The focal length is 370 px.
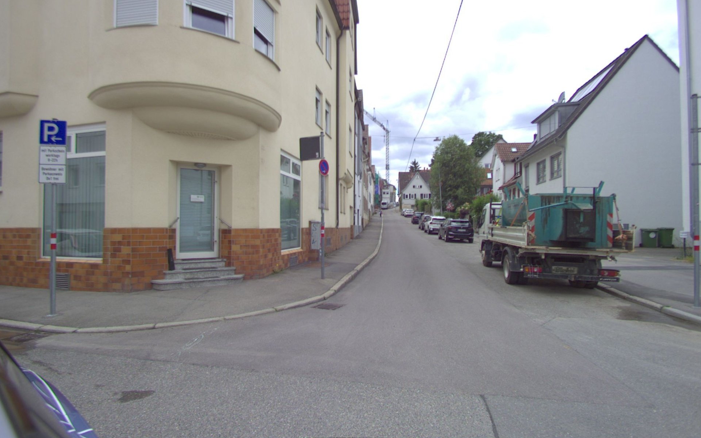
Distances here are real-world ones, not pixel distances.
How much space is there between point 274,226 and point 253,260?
56.0 inches

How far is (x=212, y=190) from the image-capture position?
8.67m

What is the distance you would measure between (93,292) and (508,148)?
36.7 metres

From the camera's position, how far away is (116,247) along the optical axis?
7424 millimetres

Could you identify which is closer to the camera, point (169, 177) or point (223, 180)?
point (169, 177)

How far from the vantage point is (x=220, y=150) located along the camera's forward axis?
8.37 meters

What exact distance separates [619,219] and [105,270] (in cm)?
1082

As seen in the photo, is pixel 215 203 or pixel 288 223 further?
pixel 288 223

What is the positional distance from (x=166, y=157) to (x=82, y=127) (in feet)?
6.60

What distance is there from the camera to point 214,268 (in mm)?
8331

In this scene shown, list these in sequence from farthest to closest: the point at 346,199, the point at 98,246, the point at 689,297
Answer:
the point at 346,199 → the point at 98,246 → the point at 689,297

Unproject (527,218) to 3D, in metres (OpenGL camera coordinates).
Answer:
(3.98, 0.00, -8.27)

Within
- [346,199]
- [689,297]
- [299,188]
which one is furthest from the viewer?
[346,199]

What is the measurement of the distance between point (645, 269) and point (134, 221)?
13.7 m

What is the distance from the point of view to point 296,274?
9817 millimetres

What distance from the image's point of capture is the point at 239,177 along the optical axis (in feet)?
28.1

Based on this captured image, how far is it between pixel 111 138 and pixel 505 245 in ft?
34.4

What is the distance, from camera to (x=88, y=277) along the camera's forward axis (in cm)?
764

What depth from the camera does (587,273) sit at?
25.9 feet

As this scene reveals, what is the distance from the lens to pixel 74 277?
25.5 feet

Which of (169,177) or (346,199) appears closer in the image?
(169,177)

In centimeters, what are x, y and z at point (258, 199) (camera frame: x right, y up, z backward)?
(-225, 46, -883)

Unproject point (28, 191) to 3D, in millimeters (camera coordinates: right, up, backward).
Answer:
(-7420, 602, -8290)
